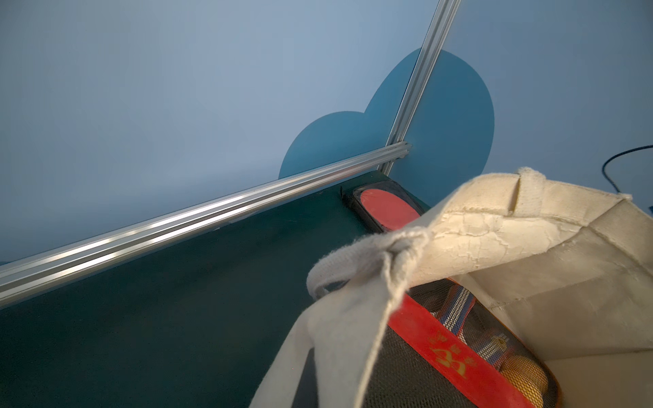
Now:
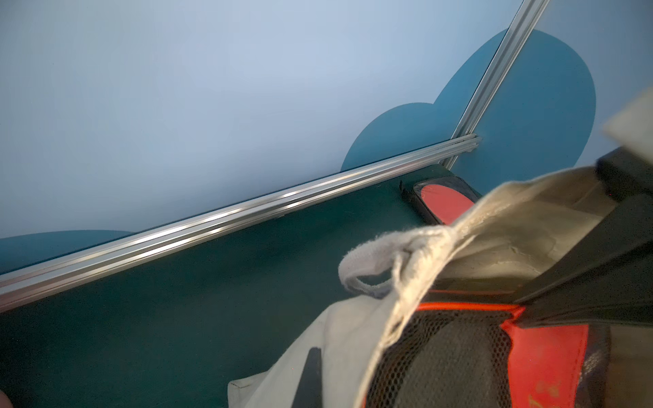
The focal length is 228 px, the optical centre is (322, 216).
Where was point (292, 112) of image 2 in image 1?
[214, 116]
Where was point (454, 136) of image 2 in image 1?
[388, 143]
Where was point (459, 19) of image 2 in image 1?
[377, 35]
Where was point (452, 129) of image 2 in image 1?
[385, 136]
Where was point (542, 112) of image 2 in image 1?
[456, 120]
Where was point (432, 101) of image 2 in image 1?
[362, 110]
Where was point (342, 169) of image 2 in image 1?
[281, 176]
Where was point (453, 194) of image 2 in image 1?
[391, 198]
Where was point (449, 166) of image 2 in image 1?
[387, 172]
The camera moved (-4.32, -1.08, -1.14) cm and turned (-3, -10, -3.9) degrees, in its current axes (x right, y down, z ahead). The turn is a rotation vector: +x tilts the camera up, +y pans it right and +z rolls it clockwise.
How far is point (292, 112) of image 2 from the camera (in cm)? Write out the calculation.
In image 1: (214, 116)
Lens distortion: small
Corrected for the turn = (214, 116) rotated by (3, 10, 3.9) degrees = (264, 103)
Disparity in x = 264 - 292 = -28 px
Pixels from centre = 264 - 322 = -58 px
Depth = (focal length * move right - pixels from centre * move ahead) / disparity = (228 * (-4.32) - (-58) * (-1.14)) / (-28) = (-984.96 - 66.12) / (-28) = -1051.08 / (-28) = 37.5 cm
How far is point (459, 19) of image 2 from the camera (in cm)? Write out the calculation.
In image 1: (377, 35)
Lens distortion: small, but non-square pixels can throw off triangulation
Depth by eye ~ 41.6 cm
